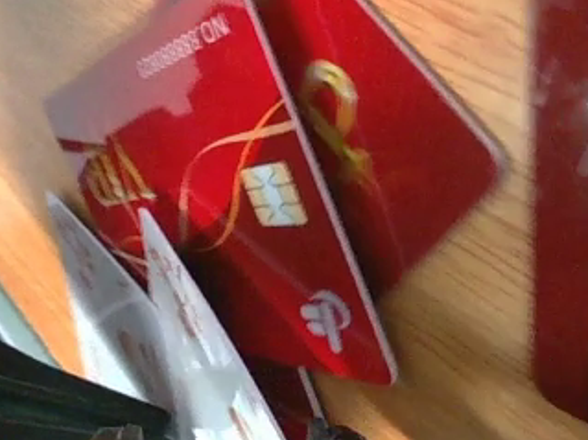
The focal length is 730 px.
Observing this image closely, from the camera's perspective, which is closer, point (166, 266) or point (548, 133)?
point (548, 133)

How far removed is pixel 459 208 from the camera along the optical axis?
0.249ft

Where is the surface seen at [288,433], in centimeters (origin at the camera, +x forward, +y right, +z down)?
(12.4, -0.1, 3.6)

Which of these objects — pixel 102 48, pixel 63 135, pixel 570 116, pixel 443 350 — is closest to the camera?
pixel 570 116

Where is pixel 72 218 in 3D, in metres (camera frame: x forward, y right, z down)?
(0.169, -0.053, 0.000)

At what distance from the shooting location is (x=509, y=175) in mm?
70

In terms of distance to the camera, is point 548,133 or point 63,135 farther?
point 63,135

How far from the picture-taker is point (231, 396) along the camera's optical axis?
13.3cm

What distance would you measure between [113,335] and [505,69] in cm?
13.6

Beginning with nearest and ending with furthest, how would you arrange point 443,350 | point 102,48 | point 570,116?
point 570,116, point 443,350, point 102,48

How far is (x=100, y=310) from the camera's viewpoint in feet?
0.586

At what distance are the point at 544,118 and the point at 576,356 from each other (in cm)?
2.4

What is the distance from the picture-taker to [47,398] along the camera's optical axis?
0.145 metres

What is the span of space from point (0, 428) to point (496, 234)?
0.329 ft

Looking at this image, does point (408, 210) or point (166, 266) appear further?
point (166, 266)

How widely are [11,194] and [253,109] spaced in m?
0.138

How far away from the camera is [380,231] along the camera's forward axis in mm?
87

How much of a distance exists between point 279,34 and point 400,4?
0.063ft

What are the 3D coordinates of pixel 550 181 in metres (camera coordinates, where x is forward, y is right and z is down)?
(0.066, 0.022, -0.003)

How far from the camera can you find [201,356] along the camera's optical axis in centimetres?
13.7

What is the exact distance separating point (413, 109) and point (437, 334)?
0.027 meters

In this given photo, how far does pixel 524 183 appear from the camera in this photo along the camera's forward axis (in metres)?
0.069

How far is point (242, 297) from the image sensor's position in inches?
4.62
